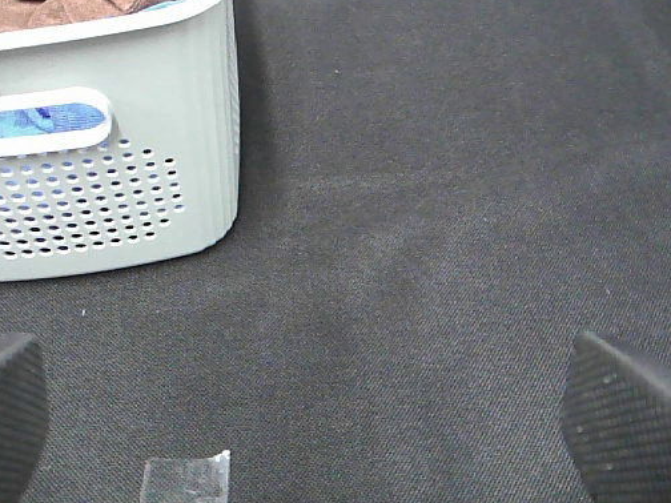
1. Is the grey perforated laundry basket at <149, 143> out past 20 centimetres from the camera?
yes
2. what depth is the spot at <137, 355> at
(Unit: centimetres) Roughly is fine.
about 40 centimetres
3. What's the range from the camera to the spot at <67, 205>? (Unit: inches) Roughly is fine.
about 14 inches
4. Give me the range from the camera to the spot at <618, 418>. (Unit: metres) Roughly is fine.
about 0.11 metres
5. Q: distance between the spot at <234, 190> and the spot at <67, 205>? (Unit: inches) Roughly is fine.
about 4 inches
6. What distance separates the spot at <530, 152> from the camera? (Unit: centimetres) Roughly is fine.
about 51 centimetres
